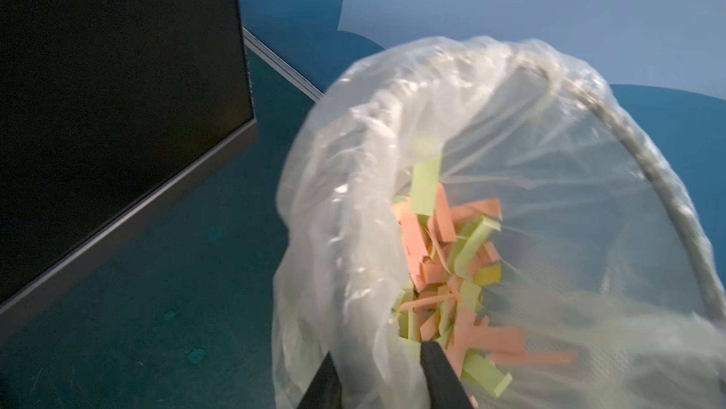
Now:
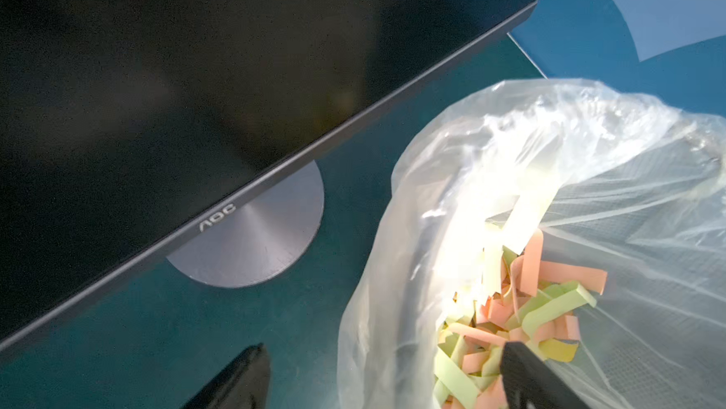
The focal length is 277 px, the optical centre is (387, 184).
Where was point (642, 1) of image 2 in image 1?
hidden
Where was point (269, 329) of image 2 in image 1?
out of view
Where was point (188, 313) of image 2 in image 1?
out of view
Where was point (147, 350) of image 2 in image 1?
out of view
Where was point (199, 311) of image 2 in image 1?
out of view
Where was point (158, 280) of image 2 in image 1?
out of view
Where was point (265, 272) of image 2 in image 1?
out of view
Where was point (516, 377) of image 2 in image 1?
on the gripper
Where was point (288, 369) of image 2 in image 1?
out of view
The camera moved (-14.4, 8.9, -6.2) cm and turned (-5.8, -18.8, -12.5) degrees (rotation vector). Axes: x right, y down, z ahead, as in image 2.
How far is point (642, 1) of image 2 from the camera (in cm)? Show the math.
Same point in image 1: hidden, so can't triangulate
Depth by eye ≈ 41.1 cm
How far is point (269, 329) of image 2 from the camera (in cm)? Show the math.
Same point in image 1: out of view, so can't triangulate
Depth by eye ≈ 31.8 cm
